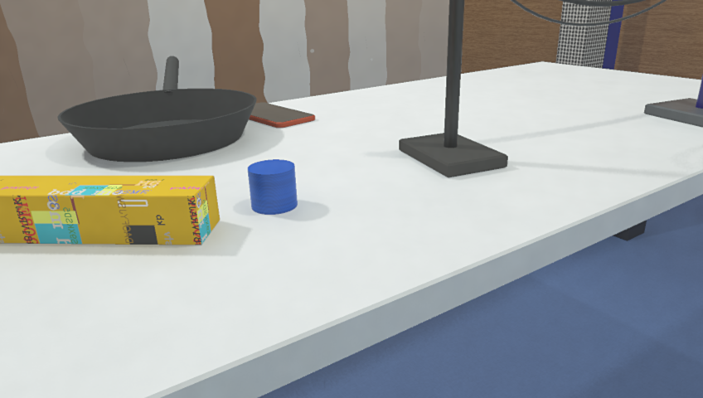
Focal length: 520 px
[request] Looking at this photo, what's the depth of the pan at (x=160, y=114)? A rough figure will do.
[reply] 77 centimeters
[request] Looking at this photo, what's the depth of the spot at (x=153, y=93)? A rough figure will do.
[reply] 77 centimeters
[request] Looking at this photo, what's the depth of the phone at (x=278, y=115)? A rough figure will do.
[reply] 76 centimeters
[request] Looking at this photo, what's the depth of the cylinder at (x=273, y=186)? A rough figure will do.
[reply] 44 centimeters
